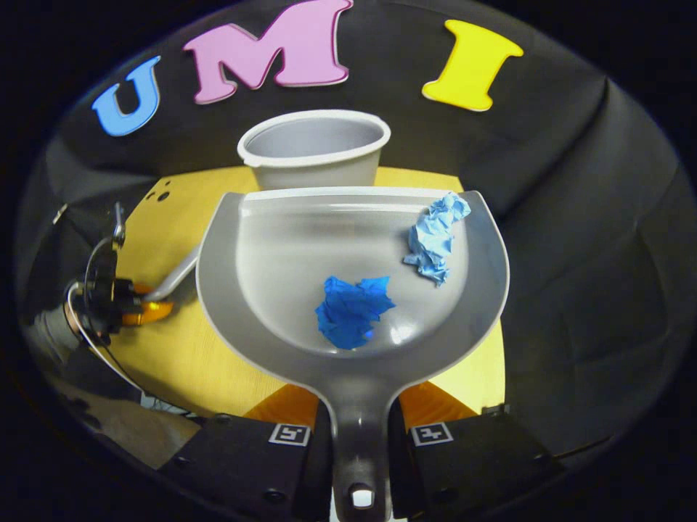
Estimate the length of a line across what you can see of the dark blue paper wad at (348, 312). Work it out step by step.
Actual span ≈ 4.6 cm
Opposite edges: (315, 312), (383, 313)
Span in pixels = sqrt((383 - 315)^2 + (313 - 312)^2) = 68 px
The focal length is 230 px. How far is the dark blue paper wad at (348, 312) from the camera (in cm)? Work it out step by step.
Distance from the camera = focal length * actual span / span in pixels = 230 * 4.6 / 68 = 15.6 cm
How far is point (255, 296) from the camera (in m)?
0.16
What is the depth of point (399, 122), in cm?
37.3
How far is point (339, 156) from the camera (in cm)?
20.7
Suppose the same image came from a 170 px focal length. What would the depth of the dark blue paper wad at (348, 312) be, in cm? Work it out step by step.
Distance from the camera = focal length * actual span / span in pixels = 170 * 4.6 / 68 = 11.5 cm
